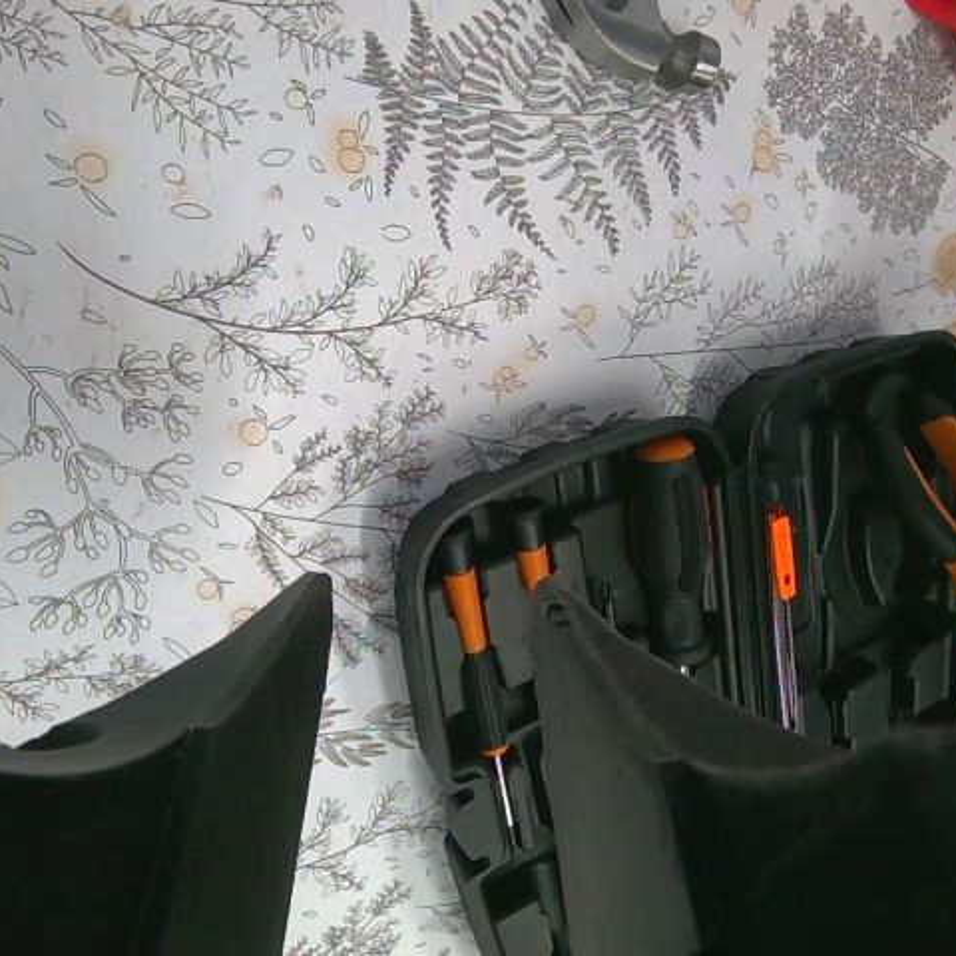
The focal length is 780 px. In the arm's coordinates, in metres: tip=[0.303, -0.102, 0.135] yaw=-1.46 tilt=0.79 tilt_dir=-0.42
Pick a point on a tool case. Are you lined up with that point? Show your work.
Tool case: pixel (877, 612)
Spot straight below the gripper: (264, 473)
Error right in the image ≈ 0.313 m
Error up in the image ≈ -0.100 m
Image right, in the arm's axes = (cos(yaw), sin(yaw)) = (cos(-1.46), sin(-1.46)) = (0.111, -0.994)
Image up, in the arm's axes = (-sin(yaw), cos(yaw)) = (0.994, 0.111)
Move = error right × image right + error up × image up = 0.313 × (0.111, -0.994) + (-0.100) × (0.994, 0.111) = (-0.065, -0.322) m
Goal = tip + move = (0.303, -0.102) + (-0.065, -0.322) = (0.238, -0.424) m
Length of the move = √((-0.065)² + (-0.322)²) = 0.328 m
Lined up (within 0.02 m)? 0.328 ≥ 0.02, so no
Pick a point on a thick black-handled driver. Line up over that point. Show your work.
Thick black-handled driver: pixel (670, 538)
Spot straight below the gripper: (264, 473)
Error right in the image ≈ 0.146 m
Error up in the image ≈ -0.033 m
Image right, in the arm's axes = (cos(yaw), sin(yaw)) = (cos(-1.46), sin(-1.46)) = (0.111, -0.994)
Image up, in the arm's axes = (-sin(yaw), cos(yaw)) = (0.994, 0.111)
Move = error right × image right + error up × image up = 0.146 × (0.111, -0.994) + (-0.033) × (0.994, 0.111) = (-0.017, -0.149) m
Goal = tip + move = (0.303, -0.102) + (-0.017, -0.149) = (0.286, -0.251) m
Length of the move = √((-0.017)² + (-0.149)²) = 0.150 m
Lined up to begin with (within 0.02 m)? 0.150 ≥ 0.02, so no
